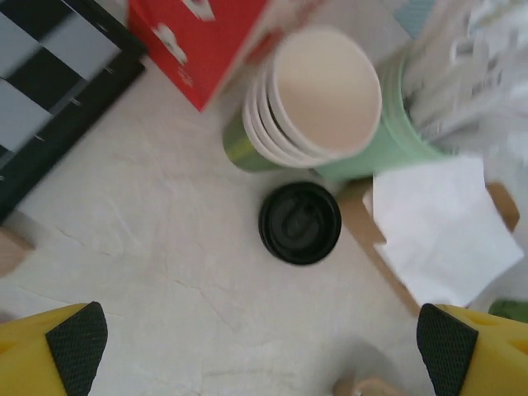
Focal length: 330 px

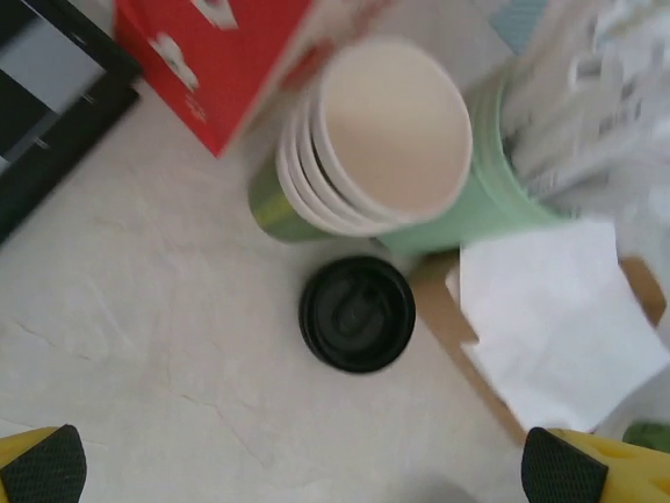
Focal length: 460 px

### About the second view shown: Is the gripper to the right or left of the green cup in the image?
Left.

